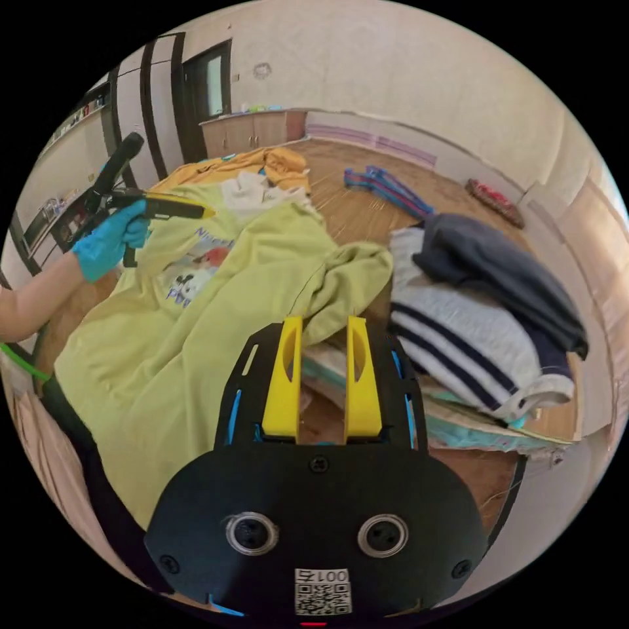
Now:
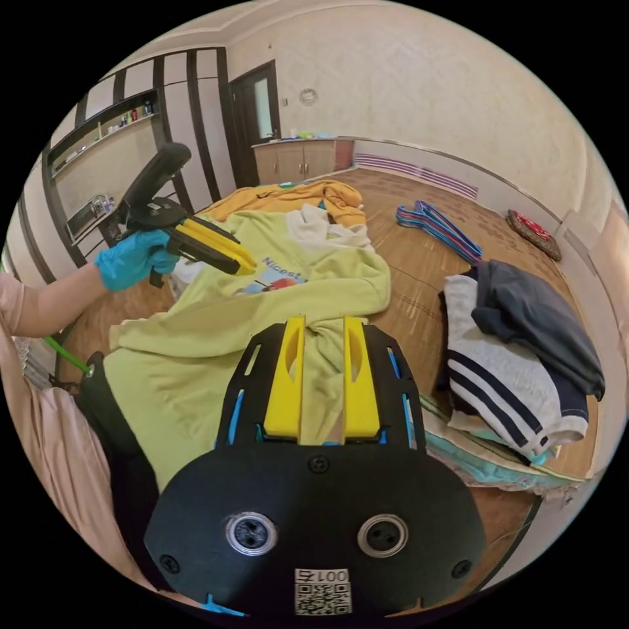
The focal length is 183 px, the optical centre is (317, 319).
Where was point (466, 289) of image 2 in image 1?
[411, 240]
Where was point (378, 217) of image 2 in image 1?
[324, 182]
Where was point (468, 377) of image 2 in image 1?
[413, 329]
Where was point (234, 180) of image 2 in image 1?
[183, 159]
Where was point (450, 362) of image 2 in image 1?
[393, 314]
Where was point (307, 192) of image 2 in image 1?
[247, 161]
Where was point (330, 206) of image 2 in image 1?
[271, 172]
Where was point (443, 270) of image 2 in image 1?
[391, 229]
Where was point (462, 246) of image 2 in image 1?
[413, 206]
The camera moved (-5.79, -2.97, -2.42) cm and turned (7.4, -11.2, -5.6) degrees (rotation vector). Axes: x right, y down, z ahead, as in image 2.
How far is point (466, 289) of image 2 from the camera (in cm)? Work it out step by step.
Match in image 1: (411, 240)
Lens distortion: too large to triangulate
Depth ≈ 30.2 cm
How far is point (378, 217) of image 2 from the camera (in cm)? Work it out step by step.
Match in image 1: (324, 182)
Lens distortion: too large to triangulate
Depth ≈ 73.8 cm
